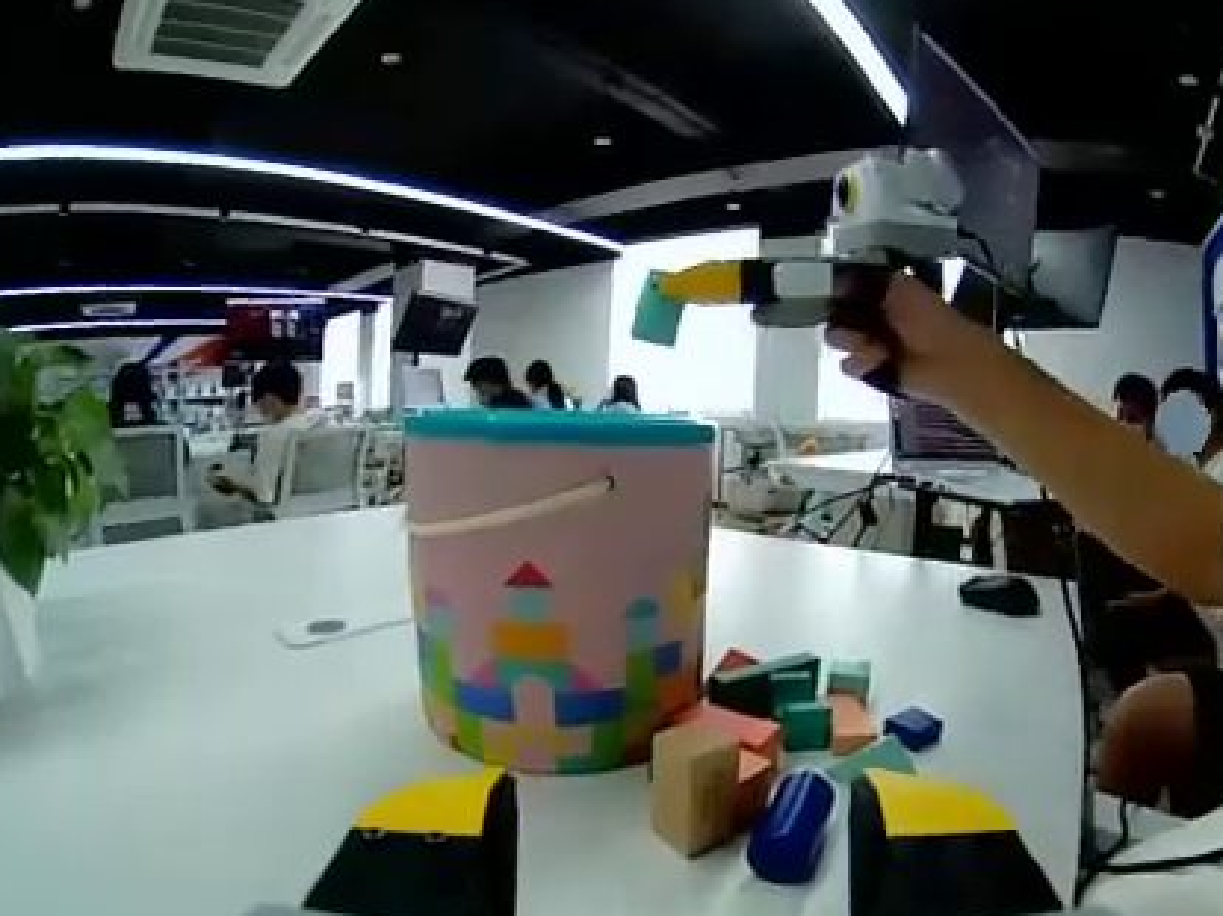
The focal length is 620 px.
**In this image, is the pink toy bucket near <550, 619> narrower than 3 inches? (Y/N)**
N

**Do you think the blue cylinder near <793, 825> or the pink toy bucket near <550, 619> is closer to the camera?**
The blue cylinder

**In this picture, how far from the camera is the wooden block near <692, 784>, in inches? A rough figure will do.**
10 inches

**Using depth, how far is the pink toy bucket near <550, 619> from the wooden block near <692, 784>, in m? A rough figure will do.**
0.11 metres

